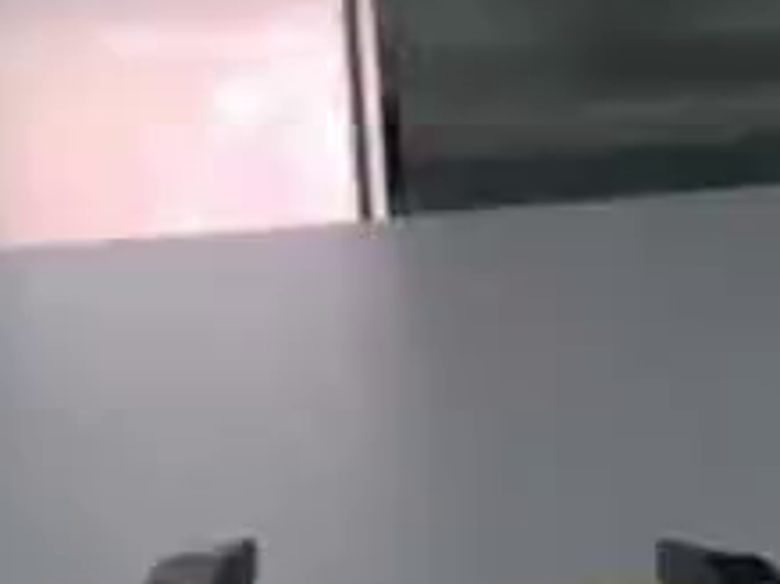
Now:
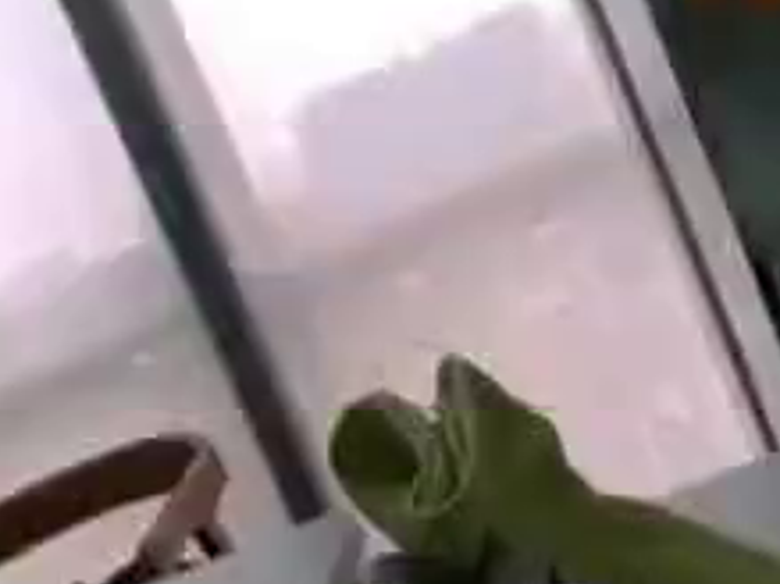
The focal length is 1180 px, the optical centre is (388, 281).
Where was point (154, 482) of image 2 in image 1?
out of view
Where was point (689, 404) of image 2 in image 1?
[309, 212]
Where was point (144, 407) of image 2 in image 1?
out of view
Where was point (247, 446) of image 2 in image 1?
out of view
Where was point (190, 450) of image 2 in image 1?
out of view
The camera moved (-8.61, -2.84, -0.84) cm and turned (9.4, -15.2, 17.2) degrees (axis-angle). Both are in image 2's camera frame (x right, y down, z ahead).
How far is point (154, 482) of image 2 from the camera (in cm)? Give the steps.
In image 1: out of view, so can't triangulate
Depth: about 179.2 cm
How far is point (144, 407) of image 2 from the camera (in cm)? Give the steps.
In image 1: out of view, so can't triangulate
Depth: about 191.8 cm
